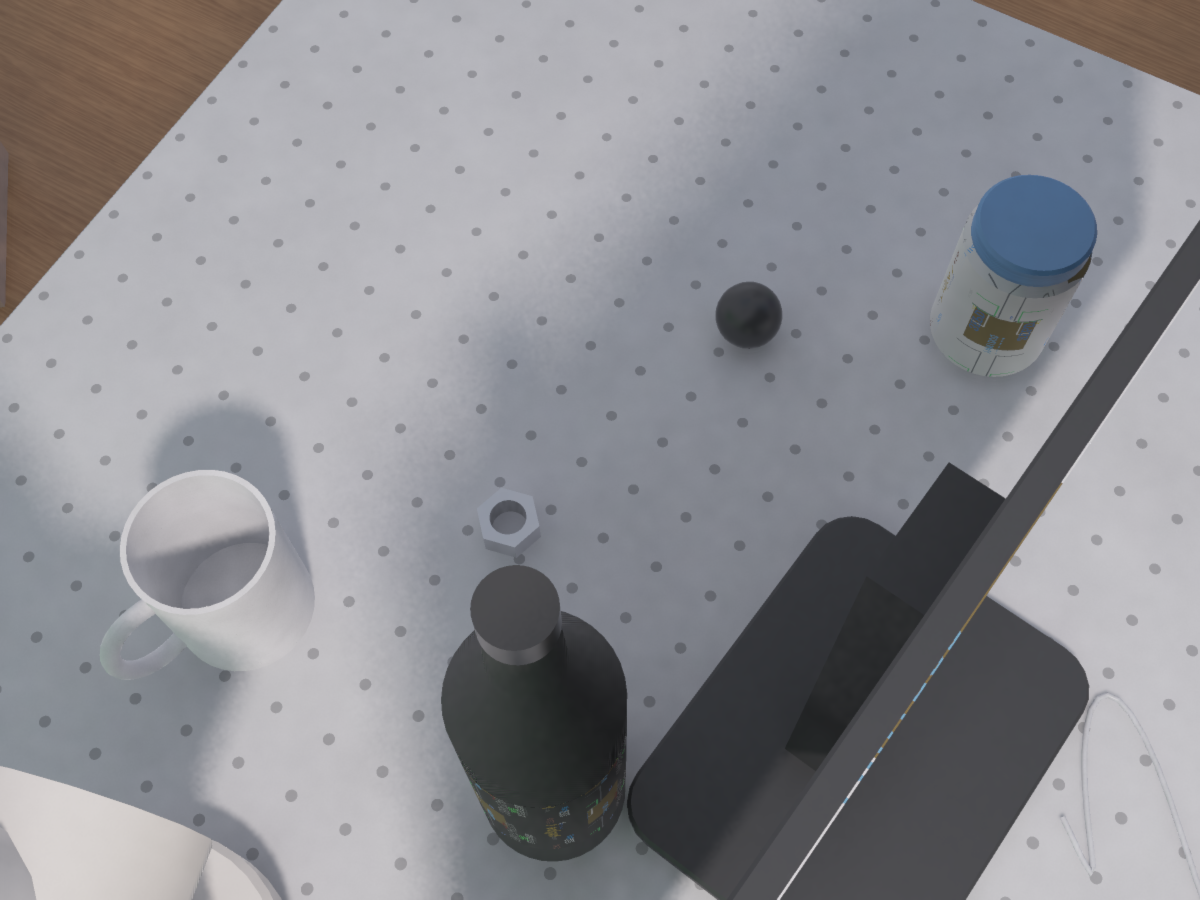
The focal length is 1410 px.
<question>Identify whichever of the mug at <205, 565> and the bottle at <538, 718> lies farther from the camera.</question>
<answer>Of the mug at <205, 565> and the bottle at <538, 718>, the one with the larger depth is the mug.</answer>
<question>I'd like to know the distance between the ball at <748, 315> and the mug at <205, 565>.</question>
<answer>In the real scene, the ball at <748, 315> and the mug at <205, 565> are separated by 0.341m, point to point.</answer>
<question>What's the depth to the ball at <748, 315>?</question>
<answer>The depth at the ball at <748, 315> is 0.818m.</answer>
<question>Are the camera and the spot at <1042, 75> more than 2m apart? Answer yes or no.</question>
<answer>No</answer>
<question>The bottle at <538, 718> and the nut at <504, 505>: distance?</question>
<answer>The nut at <504, 505> lies at a distance from the bottle at <538, 718> of about 0.282m.</answer>
